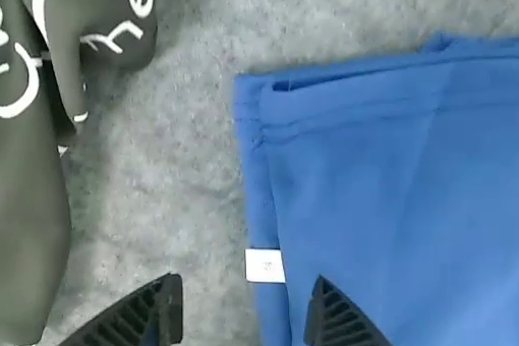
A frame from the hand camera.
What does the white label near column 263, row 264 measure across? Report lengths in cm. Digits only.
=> 1.5
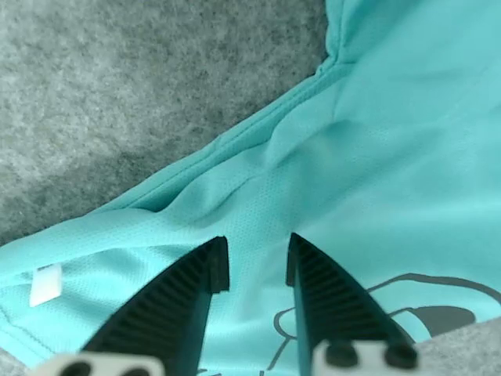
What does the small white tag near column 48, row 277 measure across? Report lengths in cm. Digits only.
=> 1.1
